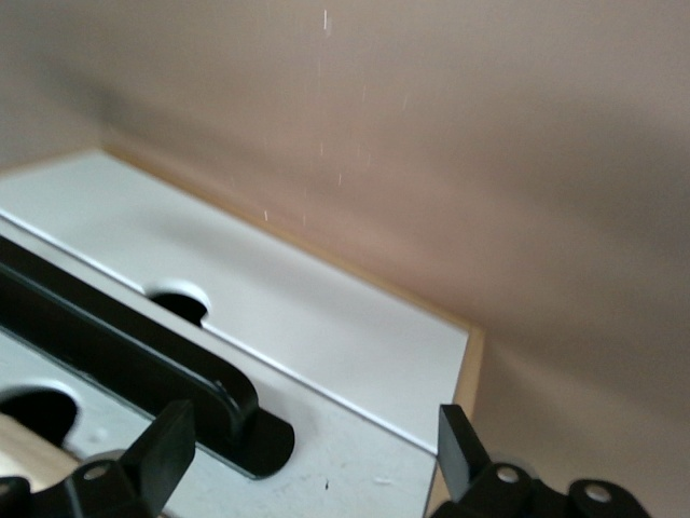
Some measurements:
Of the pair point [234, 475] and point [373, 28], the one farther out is point [373, 28].
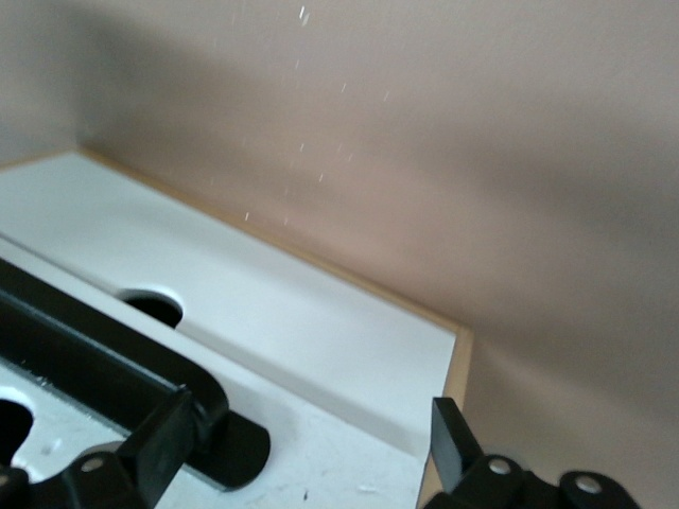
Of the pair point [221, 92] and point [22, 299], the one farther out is point [221, 92].
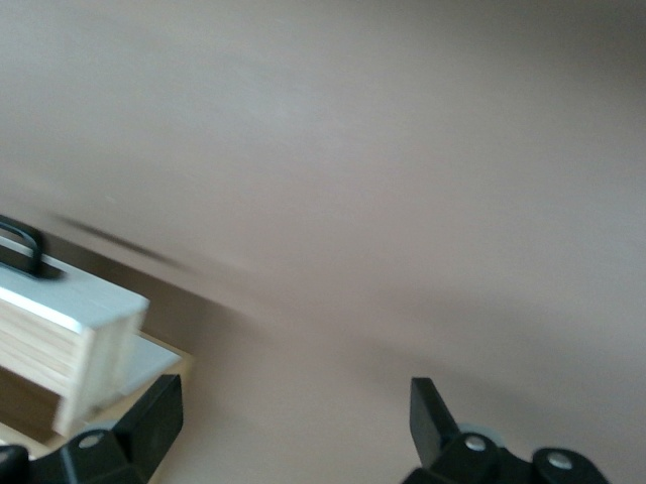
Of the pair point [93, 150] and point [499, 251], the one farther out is point [93, 150].
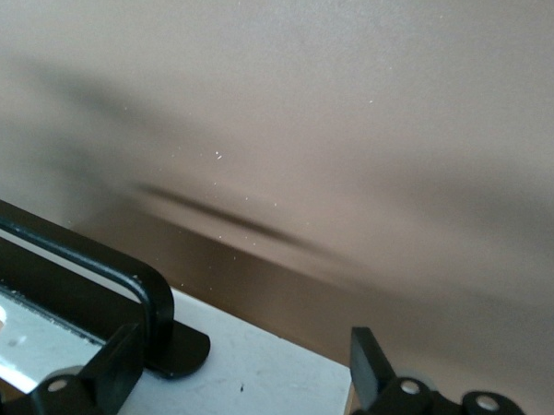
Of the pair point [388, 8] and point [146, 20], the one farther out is point [146, 20].
